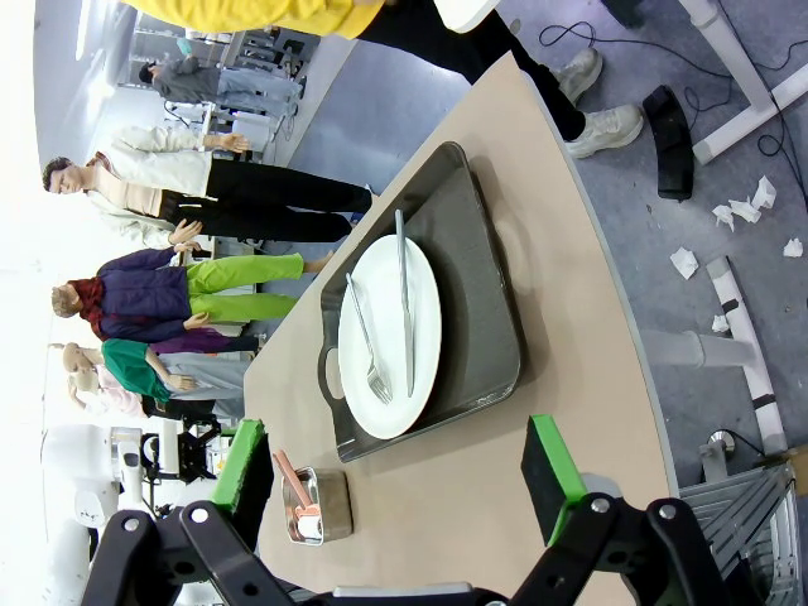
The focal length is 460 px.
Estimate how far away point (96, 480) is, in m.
0.56
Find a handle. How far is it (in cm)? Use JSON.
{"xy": [349, 278], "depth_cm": 66.2}
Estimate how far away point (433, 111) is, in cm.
211.8
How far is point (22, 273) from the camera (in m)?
3.96
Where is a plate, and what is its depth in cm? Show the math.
Location: (376, 283)
Edge pixels: (390, 235), (390, 438)
Size in pixels = 438 - 235 = 203 px
Actual size ≈ 26.0 cm
Depth = focal length * actual size / size in pixels = 460 * 26.0 / 203 = 58.9 cm
